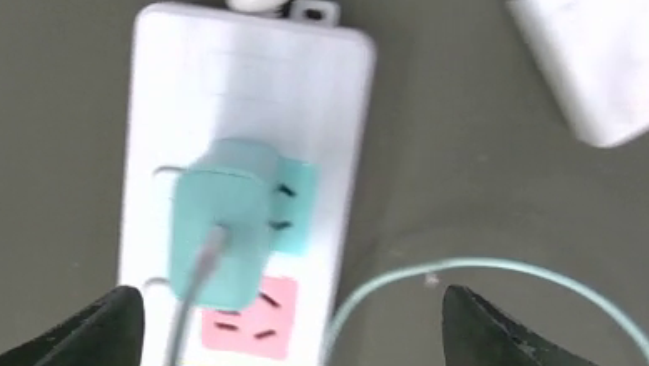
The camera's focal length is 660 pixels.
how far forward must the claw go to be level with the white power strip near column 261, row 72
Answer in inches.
3.6

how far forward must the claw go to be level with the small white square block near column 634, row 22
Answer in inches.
3.5

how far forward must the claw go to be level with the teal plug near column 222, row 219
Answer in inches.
1.4

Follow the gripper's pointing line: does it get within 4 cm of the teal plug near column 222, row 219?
yes

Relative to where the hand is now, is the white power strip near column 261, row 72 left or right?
left

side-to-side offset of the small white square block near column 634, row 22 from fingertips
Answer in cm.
right by 10.3

